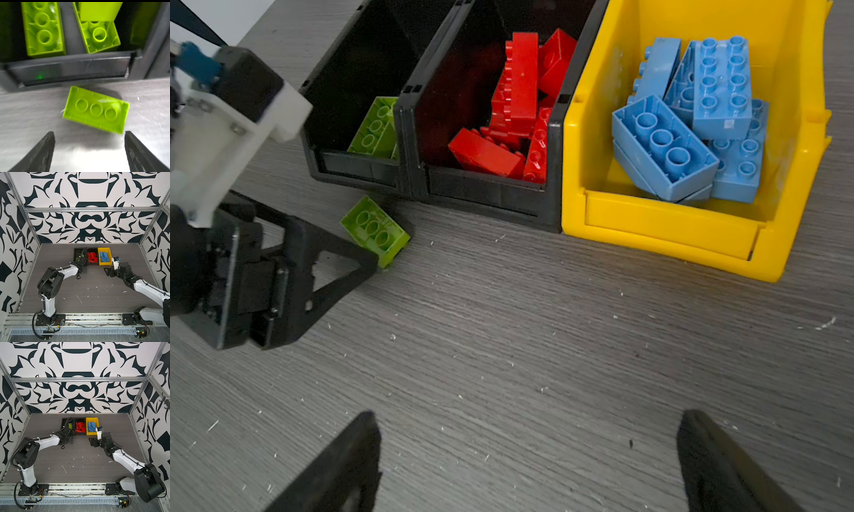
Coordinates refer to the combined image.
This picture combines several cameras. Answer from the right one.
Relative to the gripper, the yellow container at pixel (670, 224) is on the right.
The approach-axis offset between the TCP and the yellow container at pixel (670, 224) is 115 mm.
